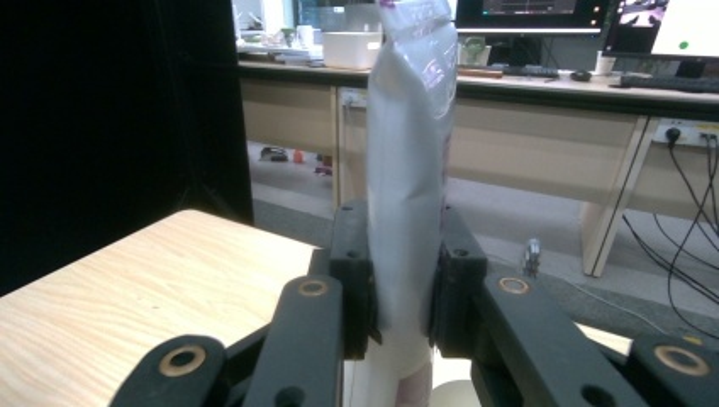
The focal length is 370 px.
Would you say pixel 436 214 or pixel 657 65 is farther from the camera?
pixel 657 65

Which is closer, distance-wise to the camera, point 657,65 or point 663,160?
point 663,160

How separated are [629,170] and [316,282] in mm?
1582

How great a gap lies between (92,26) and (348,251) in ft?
4.784

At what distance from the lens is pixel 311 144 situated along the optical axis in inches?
72.72

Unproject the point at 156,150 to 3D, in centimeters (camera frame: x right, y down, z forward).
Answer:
(-79.2, -21.0, 143.4)

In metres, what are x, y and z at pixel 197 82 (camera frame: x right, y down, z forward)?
(-0.612, -0.460, 1.387)

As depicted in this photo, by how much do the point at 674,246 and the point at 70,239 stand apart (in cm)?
246.9

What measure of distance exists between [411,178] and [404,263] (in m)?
0.017

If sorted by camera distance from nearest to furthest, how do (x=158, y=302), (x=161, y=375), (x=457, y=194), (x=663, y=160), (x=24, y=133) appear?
(x=161, y=375)
(x=158, y=302)
(x=24, y=133)
(x=663, y=160)
(x=457, y=194)

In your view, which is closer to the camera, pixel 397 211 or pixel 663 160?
pixel 397 211

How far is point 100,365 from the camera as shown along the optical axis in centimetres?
37.1

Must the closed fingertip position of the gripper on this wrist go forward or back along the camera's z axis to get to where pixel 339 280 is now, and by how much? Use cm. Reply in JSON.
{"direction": "back", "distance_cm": 3.7}

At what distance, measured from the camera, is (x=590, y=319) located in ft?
4.329

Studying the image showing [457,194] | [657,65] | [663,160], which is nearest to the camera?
[663,160]

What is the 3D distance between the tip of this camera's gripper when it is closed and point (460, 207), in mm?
2018

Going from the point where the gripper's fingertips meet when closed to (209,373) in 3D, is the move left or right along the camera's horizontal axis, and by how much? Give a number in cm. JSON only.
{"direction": "left", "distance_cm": 3.1}

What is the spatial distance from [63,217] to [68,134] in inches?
10.56

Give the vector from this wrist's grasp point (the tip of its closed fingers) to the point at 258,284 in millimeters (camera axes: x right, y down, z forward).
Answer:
(-142, 99, 374)

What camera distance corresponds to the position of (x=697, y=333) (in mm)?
1264

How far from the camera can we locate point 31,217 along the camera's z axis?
43.13 inches

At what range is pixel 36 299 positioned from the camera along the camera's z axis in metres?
0.457

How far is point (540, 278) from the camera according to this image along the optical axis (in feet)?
4.973

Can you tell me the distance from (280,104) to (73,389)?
5.328 ft

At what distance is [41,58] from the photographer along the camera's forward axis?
3.389ft

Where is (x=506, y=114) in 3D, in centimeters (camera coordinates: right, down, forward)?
(56.8, -34.6, 142.3)

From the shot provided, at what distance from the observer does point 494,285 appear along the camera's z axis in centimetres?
7.1
